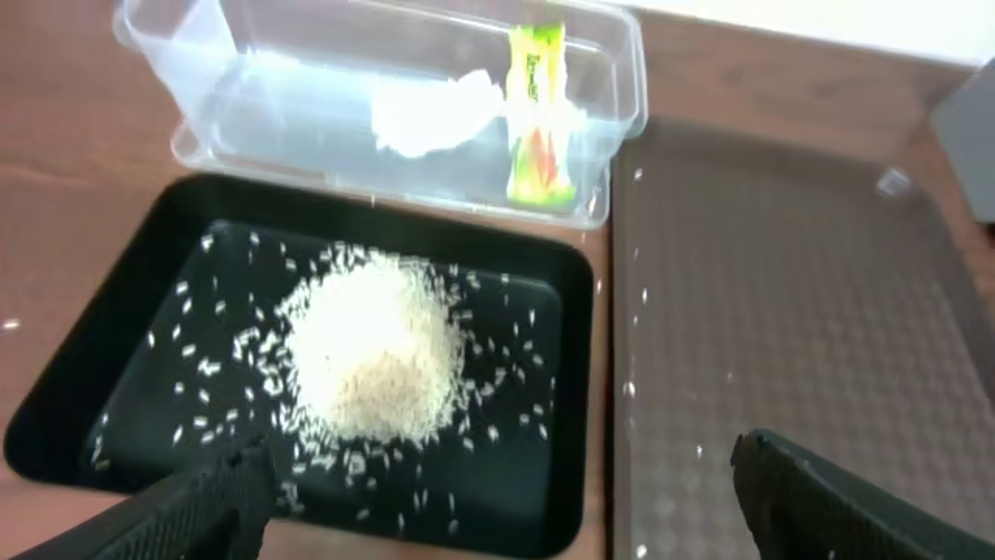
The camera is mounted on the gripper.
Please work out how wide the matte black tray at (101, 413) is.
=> around 170 millimeters
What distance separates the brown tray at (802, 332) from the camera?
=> around 368 millimeters
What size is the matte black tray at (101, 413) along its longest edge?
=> around 275 millimeters
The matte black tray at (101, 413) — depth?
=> around 271 millimeters
